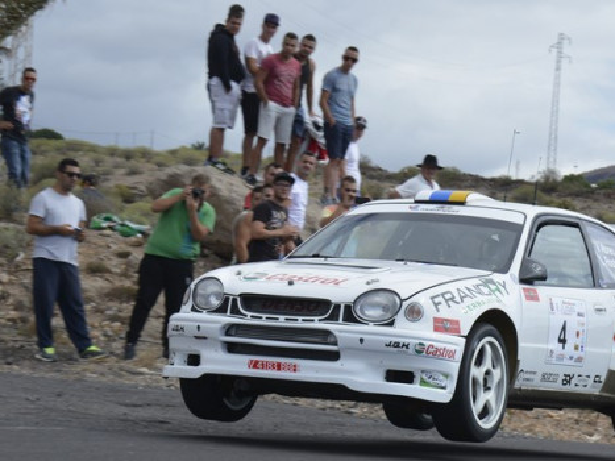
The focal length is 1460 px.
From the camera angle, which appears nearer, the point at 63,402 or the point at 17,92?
the point at 63,402

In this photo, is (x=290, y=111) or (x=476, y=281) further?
(x=290, y=111)

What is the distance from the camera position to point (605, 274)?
34.0 ft

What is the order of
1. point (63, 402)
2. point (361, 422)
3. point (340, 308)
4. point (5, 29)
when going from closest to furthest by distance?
1. point (340, 308)
2. point (63, 402)
3. point (361, 422)
4. point (5, 29)

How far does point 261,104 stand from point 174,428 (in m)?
8.77

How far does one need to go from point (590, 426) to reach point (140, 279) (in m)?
4.89

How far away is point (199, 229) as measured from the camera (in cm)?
1327

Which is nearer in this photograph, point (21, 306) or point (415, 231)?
point (415, 231)

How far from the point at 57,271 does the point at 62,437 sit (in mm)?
5426

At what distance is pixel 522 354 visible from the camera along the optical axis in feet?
29.8

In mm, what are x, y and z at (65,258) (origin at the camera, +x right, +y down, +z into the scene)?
(-2177, 255, 13167)

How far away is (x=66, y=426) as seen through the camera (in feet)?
28.9

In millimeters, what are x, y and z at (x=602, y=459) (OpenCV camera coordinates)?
(2091, 1620, 10282)

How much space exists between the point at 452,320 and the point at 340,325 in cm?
65

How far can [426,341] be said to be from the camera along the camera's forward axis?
8.19m

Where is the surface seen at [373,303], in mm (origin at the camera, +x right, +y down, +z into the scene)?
(377, 419, 8344)

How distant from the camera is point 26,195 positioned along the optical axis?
70.8ft

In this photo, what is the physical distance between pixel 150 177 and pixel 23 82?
12879 millimetres

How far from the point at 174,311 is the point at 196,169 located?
6.35 metres

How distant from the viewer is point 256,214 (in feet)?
41.9

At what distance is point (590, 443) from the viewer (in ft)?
42.9

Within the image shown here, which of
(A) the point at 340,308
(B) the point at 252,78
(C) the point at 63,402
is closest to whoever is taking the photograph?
(A) the point at 340,308

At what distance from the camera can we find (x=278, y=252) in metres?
12.9
